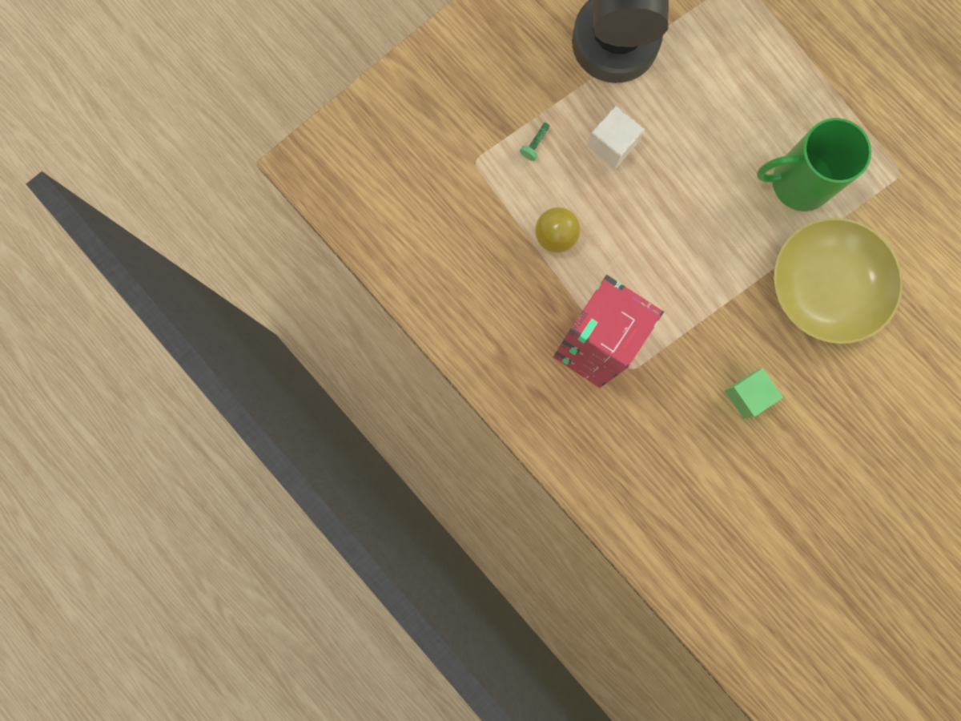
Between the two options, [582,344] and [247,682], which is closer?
[582,344]

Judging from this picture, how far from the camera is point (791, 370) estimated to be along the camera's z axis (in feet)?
3.501

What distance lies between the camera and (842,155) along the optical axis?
105.5 centimetres

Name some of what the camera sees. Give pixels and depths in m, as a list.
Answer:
- cube [615,137]: 1.058 m
- ball [557,230]: 1.033 m

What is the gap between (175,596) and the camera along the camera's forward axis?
172.1 centimetres

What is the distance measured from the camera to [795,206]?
108.3cm

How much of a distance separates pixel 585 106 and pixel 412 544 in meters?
0.613

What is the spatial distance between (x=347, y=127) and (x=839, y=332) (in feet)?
2.219

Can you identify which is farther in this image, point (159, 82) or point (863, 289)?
point (159, 82)

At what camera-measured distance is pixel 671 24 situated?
1128 mm

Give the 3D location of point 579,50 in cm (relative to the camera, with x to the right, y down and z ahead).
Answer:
(12.7, -39.7, 109.0)

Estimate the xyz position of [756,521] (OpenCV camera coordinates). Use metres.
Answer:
(0.337, 0.196, 1.042)

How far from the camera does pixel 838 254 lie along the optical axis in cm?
108.3

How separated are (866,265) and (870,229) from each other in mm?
46

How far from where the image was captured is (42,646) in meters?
1.707

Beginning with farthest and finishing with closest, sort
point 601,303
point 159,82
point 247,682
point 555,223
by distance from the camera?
point 159,82 > point 247,682 > point 555,223 > point 601,303

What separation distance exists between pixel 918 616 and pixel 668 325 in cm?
46.0

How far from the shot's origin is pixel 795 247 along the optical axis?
3.518 feet
